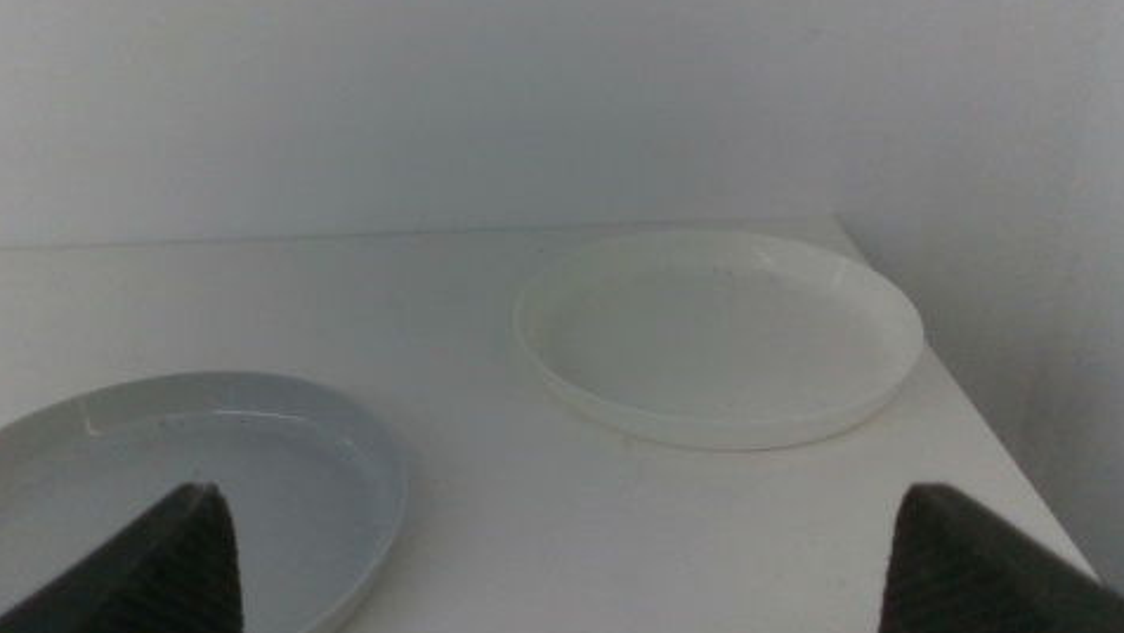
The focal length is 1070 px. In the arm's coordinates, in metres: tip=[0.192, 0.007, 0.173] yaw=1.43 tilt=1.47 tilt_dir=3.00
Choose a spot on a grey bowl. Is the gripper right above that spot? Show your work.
Grey bowl: pixel (275, 490)
Where the gripper would land: below the image
Offset right in the image ~ -0.099 m
Offset up in the image ~ 0.254 m
Image right, in the arm's axes = (cos(yaw), sin(yaw)) = (cos(1.43), sin(1.43)) = (0.140, 0.990)
Image up, in the arm's axes = (-sin(yaw), cos(yaw)) = (-0.990, 0.140)
Move = offset right * image right + offset up * image up = -0.099 * (0.140, 0.990) + 0.254 * (-0.990, 0.140) = (-0.265, -0.062) m
New position = tip + move = (0.192, 0.007) + (-0.265, -0.062) = (-0.073, -0.055) m
Distance to move = sqrt((-0.265)**2 + (-0.062)**2) = 0.272 m
Lined up (within 0.02 m)? 0.272 >= 0.02, so no
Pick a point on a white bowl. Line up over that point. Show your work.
White bowl: pixel (719, 336)
Where the gripper would land: below the image
Offset right in the image ~ 0.100 m
Offset up in the image ~ 0.377 m
Image right, in the arm's axes = (cos(yaw), sin(yaw)) = (cos(1.43), sin(1.43)) = (0.140, 0.990)
Image up, in the arm's axes = (-sin(yaw), cos(yaw)) = (-0.990, 0.140)
Move = offset right * image right + offset up * image up = 0.100 * (0.140, 0.990) + 0.377 * (-0.990, 0.140) = (-0.359, 0.152) m
New position = tip + move = (0.192, 0.007) + (-0.359, 0.152) = (-0.167, 0.159) m
Distance to move = sqrt((-0.359)**2 + 0.152**2) = 0.390 m
Lined up before the move (within 0.02 m)? 0.390 >= 0.02, so no
